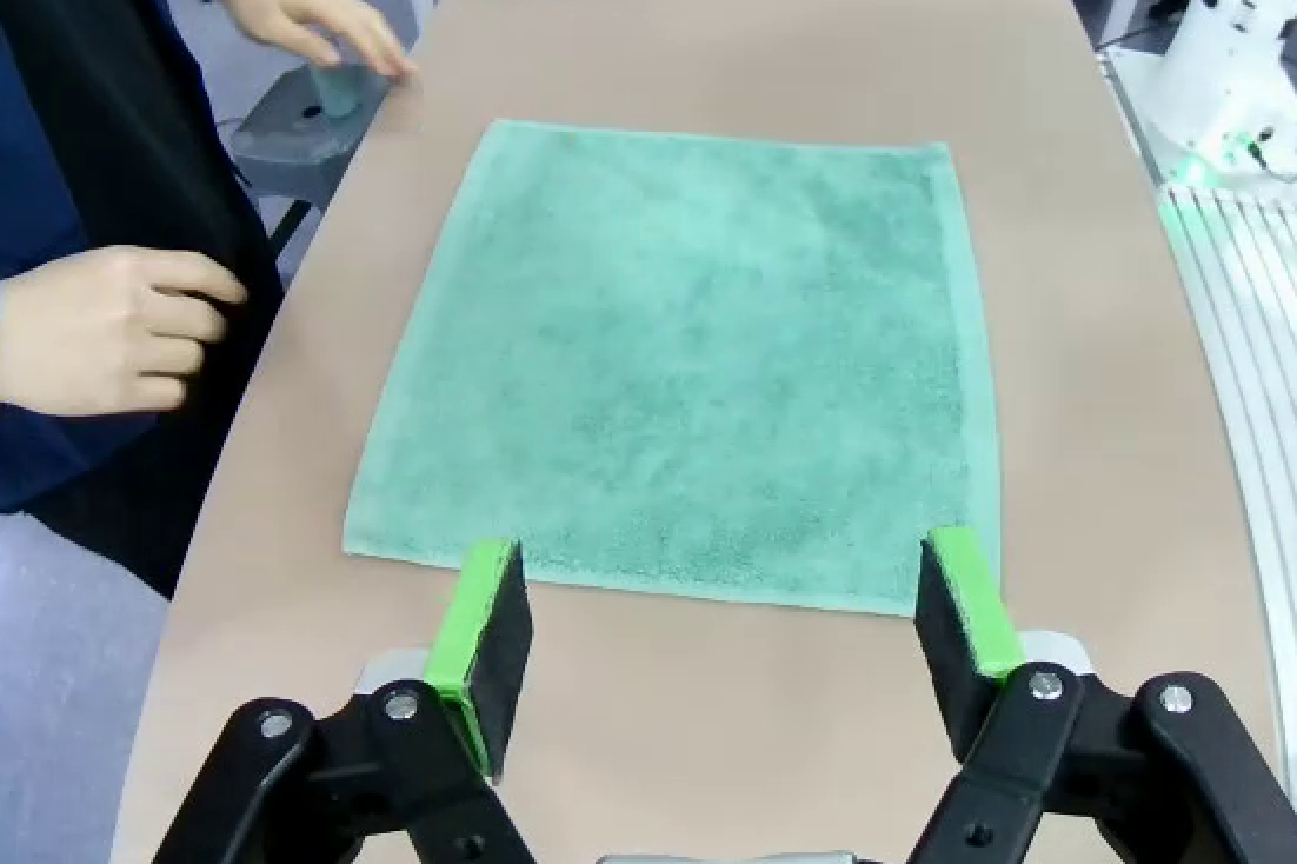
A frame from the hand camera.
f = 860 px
| the green towel at (690,366) physical width | 0.348 m |
| the green towel at (690,366) depth | 0.485 m |
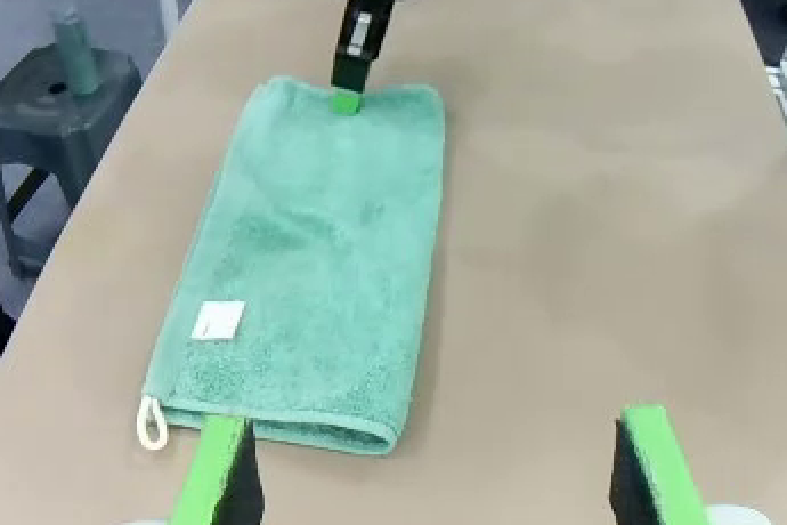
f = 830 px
| the green towel depth | 0.604 m |
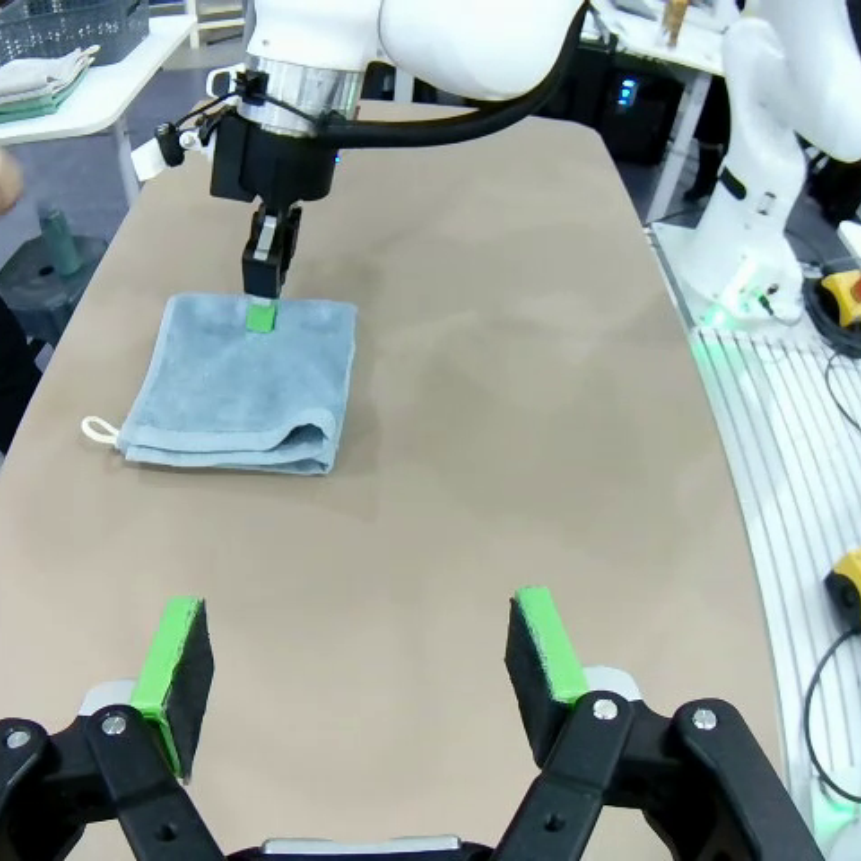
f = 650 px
| the basket at (31,27) depth | 0.916 m |
